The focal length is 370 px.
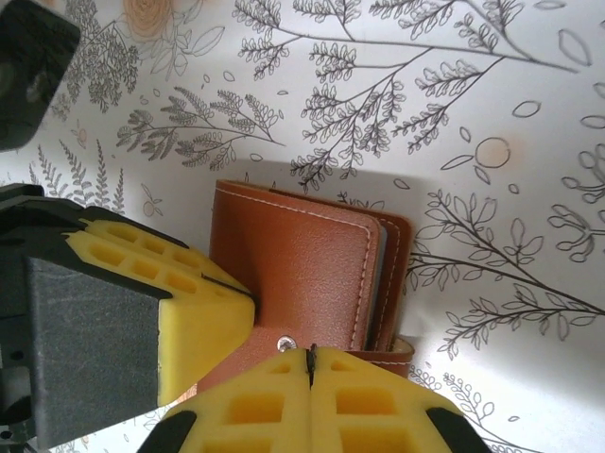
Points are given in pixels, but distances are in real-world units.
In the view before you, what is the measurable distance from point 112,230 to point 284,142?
7.0cm

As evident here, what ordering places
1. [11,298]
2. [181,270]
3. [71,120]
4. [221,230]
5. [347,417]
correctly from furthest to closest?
[71,120], [221,230], [181,270], [11,298], [347,417]

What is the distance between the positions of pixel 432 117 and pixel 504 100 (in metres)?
0.020

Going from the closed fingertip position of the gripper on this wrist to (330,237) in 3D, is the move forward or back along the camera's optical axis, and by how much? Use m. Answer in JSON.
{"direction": "forward", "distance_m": 0.021}

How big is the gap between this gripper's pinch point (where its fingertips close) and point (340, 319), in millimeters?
25

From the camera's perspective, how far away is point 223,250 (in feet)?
0.473

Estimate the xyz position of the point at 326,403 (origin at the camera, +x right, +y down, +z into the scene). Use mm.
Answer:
(4, 31, 64)

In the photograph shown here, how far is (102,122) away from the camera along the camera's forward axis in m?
0.206

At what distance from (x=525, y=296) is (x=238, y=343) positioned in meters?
0.092

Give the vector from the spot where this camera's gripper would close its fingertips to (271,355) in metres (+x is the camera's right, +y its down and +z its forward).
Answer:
(-0.013, 0.012, 0.041)

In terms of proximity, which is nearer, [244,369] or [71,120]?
[244,369]

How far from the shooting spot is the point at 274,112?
14.3 cm

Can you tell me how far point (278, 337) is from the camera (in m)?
0.132

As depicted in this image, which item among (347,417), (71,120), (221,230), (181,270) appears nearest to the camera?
(347,417)

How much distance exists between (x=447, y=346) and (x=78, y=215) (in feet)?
0.425

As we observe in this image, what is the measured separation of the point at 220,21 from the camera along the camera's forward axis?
0.154m

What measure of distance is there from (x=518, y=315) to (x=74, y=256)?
0.126 metres

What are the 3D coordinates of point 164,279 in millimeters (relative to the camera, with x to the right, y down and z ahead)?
(-43, 16, 112)

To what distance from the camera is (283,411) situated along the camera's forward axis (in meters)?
0.065

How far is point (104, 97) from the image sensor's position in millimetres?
203

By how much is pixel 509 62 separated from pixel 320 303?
8.9 centimetres

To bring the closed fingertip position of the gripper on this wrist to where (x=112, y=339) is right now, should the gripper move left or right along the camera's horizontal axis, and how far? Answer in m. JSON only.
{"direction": "left", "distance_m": 0.054}

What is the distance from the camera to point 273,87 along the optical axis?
0.468 feet

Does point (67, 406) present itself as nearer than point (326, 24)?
Yes

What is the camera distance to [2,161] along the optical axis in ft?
0.925

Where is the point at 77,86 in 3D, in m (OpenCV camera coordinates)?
(-0.135, -0.083, 0.216)

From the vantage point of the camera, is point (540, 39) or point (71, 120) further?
point (71, 120)
